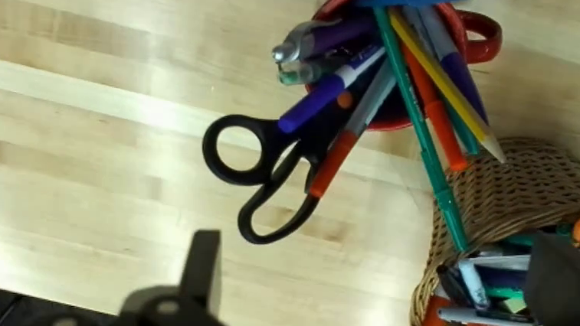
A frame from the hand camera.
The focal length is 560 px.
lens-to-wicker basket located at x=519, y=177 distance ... 378 mm
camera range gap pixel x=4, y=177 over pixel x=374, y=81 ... 173 mm
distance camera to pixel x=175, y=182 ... 482 mm
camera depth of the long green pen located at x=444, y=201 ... 328 mm
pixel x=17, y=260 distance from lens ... 559 mm
